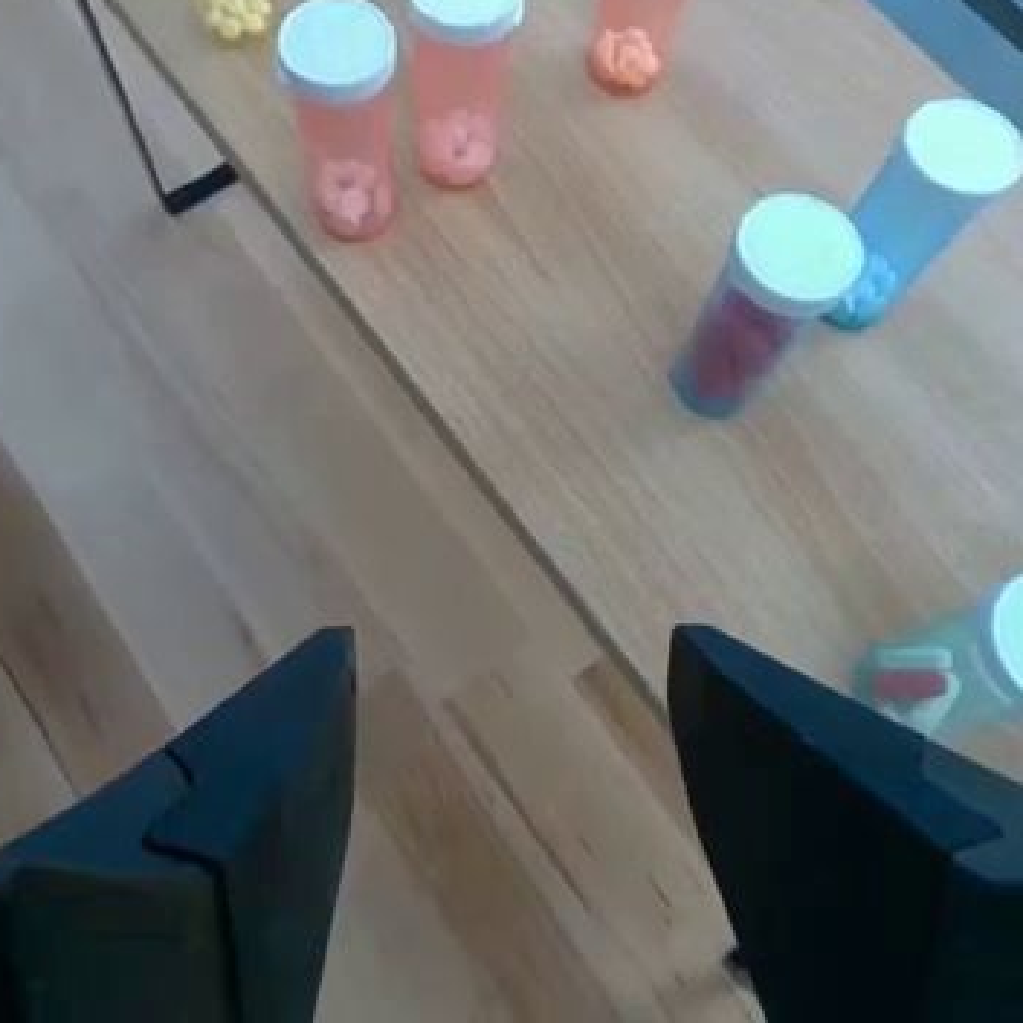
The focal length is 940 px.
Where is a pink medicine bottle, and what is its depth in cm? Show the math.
Location: (340, 53)
Edges: (297, 117), (392, 117)
Span in the image = 392 − 297 = 95 px
Actual span ≈ 2.3 cm
Depth = focal length × actual span ÷ span in the image = 940 × 2.3 ÷ 95 = 22.8 cm
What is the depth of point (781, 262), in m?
0.19
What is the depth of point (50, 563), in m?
0.38
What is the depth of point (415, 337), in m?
0.25
